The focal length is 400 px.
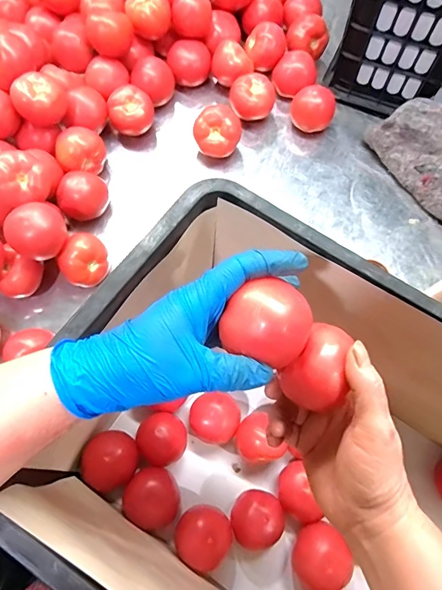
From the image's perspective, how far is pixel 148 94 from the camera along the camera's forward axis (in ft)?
2.238

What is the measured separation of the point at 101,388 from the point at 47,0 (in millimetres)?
729

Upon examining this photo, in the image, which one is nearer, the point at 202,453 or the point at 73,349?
the point at 73,349

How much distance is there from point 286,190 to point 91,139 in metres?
0.321

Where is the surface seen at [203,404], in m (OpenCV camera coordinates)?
(-0.022, 0.137, 0.504)

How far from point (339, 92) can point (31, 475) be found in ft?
2.462

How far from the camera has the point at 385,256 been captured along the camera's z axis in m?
0.643

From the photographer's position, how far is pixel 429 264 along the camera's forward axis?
638 millimetres

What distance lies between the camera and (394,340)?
57.0 centimetres

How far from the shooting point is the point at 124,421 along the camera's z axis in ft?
1.727

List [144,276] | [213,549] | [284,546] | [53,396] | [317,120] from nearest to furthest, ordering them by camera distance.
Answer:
1. [53,396]
2. [144,276]
3. [213,549]
4. [284,546]
5. [317,120]

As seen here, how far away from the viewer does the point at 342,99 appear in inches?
28.78

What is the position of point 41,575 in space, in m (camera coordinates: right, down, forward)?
(-0.112, 0.176, 0.252)

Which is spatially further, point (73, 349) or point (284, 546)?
point (284, 546)

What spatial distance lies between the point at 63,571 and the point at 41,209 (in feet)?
1.386

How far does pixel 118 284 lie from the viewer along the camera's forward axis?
1.092ft

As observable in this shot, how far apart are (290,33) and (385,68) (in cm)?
18.1

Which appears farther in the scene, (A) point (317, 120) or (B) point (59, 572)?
(A) point (317, 120)

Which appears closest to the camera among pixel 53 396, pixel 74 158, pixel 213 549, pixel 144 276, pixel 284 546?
pixel 53 396

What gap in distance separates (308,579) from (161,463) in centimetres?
20.5

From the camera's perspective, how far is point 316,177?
2.253 feet

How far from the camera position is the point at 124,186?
738 mm

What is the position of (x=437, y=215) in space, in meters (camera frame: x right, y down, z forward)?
(0.354, -0.130, 0.658)
